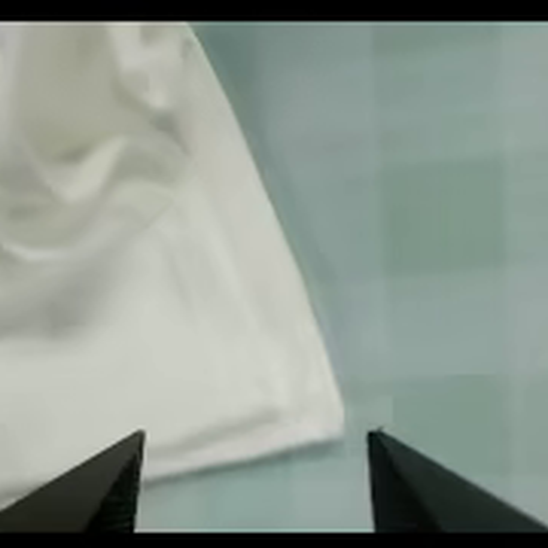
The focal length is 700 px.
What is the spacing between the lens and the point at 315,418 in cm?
26.0

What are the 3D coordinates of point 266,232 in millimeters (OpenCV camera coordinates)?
(-3, -15, 258)

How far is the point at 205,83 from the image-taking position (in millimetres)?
257

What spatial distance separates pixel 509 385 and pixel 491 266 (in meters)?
0.04

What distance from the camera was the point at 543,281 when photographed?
23.5cm

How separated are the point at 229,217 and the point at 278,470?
99 mm

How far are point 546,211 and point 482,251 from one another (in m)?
0.02

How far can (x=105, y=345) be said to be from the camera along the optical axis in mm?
278

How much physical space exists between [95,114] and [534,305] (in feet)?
0.57

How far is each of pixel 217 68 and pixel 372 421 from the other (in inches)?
5.52

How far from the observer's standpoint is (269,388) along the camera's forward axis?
0.26 metres

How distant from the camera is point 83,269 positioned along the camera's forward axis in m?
0.28

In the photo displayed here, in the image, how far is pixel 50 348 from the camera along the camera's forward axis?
284mm

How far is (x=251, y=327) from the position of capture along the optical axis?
262mm

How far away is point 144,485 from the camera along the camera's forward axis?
28.2cm

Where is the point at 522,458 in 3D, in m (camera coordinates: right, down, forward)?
(0.086, 0.064, 0.243)

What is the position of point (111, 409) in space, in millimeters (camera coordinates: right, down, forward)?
(-66, 55, 280)

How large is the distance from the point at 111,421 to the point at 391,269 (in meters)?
0.13
